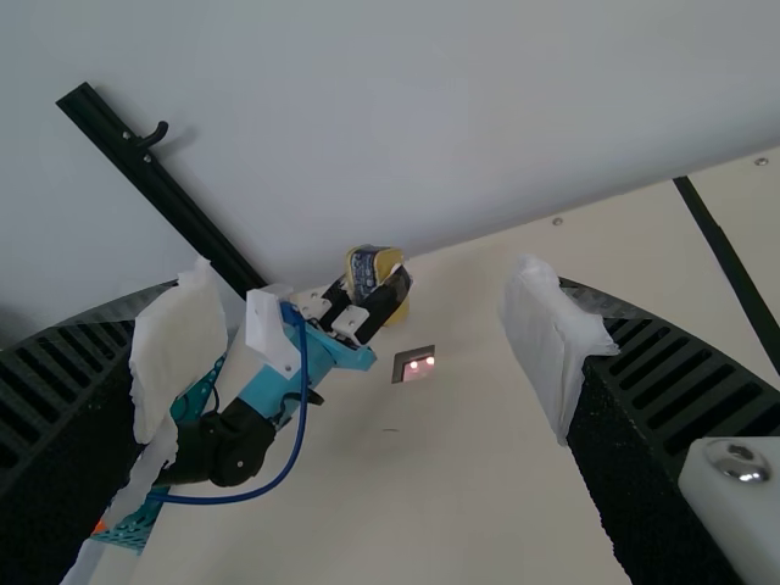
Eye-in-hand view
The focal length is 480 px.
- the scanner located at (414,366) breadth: 5.9 centimetres.
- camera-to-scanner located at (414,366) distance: 65.8 centimetres.
